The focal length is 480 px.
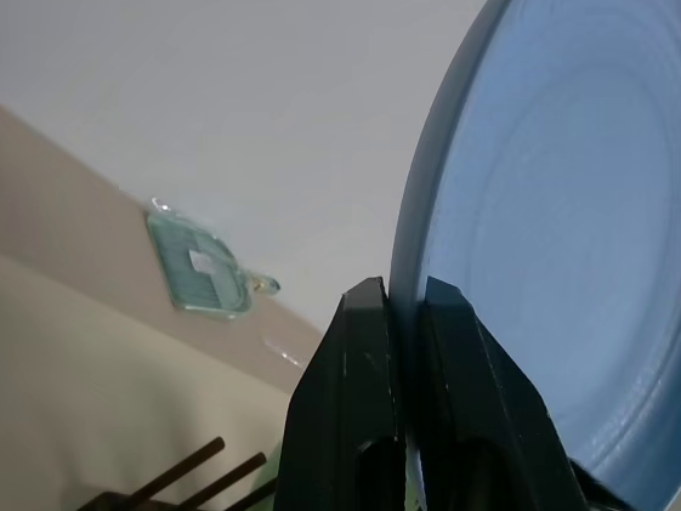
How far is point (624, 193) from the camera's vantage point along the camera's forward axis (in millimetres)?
156

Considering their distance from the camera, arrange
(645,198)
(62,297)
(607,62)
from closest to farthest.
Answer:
(607,62), (645,198), (62,297)

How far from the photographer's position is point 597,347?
17.4cm

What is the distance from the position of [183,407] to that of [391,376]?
0.40 m

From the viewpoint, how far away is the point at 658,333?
192 millimetres

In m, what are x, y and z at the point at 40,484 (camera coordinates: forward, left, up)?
(0.270, 0.167, -0.128)

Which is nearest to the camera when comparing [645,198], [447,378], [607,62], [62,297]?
[447,378]

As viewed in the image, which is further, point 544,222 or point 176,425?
point 176,425

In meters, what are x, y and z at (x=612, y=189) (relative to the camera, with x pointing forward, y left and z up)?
(0.151, -0.087, 0.021)

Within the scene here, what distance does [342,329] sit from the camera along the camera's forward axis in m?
0.07

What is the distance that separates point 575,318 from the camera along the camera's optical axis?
159mm

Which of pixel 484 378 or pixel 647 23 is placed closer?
pixel 484 378

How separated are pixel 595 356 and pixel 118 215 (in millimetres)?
502

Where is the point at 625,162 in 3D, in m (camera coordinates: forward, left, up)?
(0.152, -0.093, 0.030)

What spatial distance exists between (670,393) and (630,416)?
0.02 metres

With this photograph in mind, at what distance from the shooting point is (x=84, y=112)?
505 mm

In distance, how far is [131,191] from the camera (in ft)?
1.92

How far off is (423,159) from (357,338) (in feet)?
0.10

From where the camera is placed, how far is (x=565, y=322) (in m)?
0.15

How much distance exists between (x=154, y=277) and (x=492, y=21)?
0.50 meters

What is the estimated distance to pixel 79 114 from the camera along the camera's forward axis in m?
0.51

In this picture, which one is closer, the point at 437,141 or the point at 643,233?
the point at 437,141

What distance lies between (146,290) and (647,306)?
0.44 m
